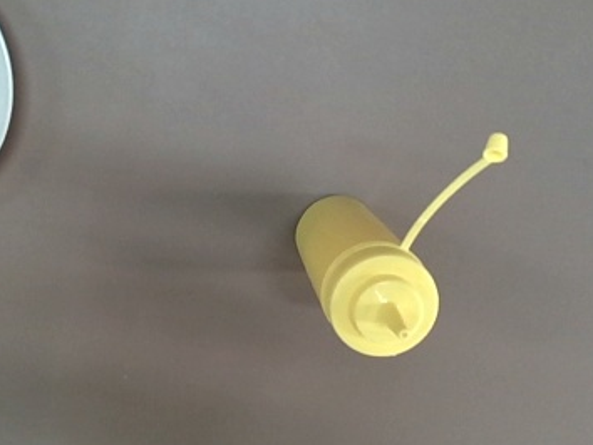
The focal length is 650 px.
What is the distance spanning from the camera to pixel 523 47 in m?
0.512

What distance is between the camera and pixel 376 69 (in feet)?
1.648

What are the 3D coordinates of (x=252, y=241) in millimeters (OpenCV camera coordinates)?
(-37, 16, 523)

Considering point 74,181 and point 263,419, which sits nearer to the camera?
point 74,181

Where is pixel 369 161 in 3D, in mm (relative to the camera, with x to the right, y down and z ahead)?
(55, -47, 519)

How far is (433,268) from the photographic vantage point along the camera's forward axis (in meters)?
0.546

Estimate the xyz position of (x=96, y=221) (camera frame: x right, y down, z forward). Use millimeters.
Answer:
(-160, -1, 503)

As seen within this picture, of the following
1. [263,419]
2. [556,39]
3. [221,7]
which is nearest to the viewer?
[221,7]

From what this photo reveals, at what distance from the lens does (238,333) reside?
540 millimetres

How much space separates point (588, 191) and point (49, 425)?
489 mm

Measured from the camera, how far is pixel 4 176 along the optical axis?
486 mm

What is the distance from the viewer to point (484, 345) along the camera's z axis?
56.8 cm

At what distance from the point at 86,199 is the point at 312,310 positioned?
205 millimetres

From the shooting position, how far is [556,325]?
0.570 m

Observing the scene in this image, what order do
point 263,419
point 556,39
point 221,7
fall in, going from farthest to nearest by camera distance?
point 263,419 → point 556,39 → point 221,7

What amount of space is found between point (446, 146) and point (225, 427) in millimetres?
299

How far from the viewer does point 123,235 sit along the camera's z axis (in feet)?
1.668

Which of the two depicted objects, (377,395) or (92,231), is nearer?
(92,231)

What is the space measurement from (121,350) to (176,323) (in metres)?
0.053

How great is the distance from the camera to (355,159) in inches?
20.36

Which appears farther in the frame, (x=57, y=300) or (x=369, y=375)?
(x=369, y=375)

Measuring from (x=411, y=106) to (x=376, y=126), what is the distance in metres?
0.030

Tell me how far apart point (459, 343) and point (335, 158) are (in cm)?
19.3
